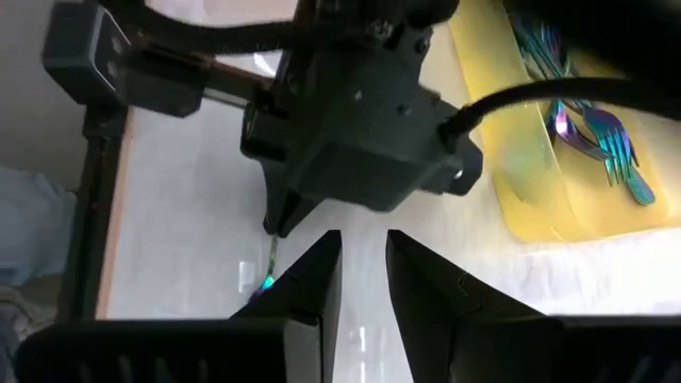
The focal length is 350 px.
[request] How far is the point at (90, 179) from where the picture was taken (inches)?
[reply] 8.2 inches or so.
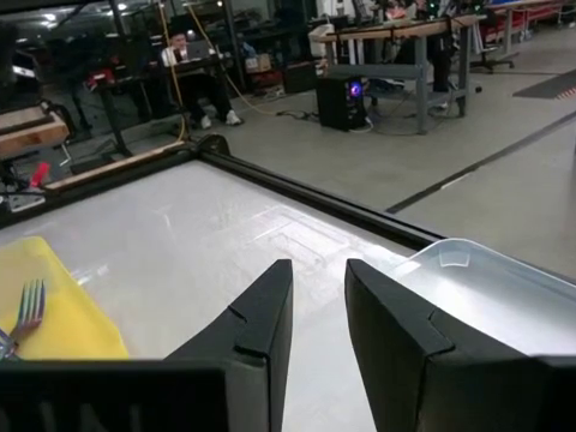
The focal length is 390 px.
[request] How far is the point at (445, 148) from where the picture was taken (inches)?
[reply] 114.4 inches or so.
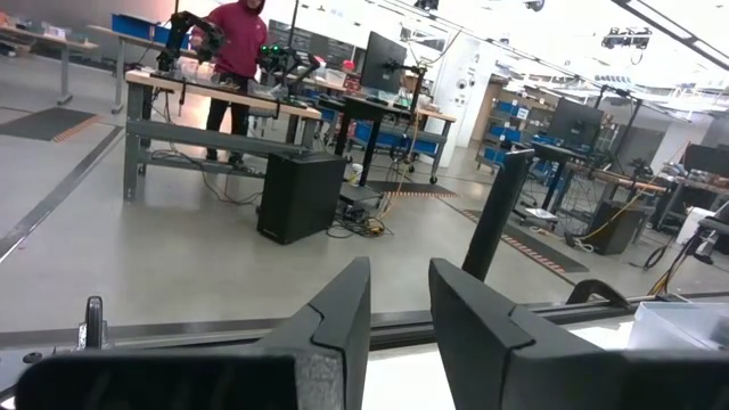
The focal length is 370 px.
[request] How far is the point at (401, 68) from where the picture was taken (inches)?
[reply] 129.0 inches or so.
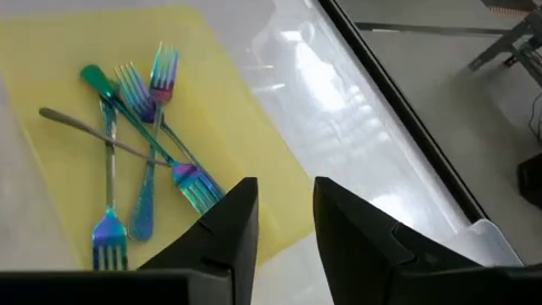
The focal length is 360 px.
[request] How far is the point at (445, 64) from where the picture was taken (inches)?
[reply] 102.6 inches or so.
